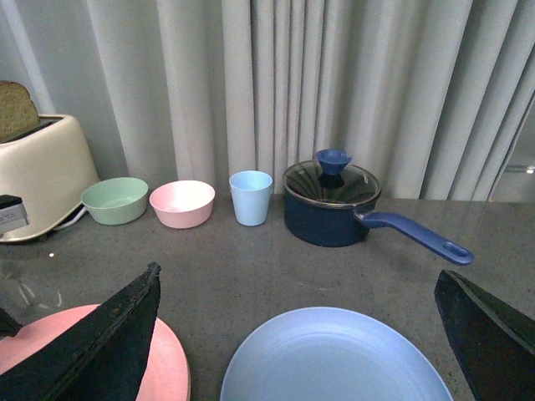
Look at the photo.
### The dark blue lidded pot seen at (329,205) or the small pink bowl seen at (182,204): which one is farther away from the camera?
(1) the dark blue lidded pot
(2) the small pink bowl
(2) the small pink bowl

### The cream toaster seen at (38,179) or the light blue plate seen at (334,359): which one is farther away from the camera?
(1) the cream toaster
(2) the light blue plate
(1) the cream toaster

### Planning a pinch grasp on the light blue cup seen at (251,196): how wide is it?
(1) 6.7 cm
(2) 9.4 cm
(1) 6.7 cm

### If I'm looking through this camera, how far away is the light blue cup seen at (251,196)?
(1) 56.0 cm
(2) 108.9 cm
(1) 56.0 cm

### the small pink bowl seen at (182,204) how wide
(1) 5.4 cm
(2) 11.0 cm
(2) 11.0 cm

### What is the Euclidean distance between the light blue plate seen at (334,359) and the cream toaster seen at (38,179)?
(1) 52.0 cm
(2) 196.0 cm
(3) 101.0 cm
(1) 52.0 cm

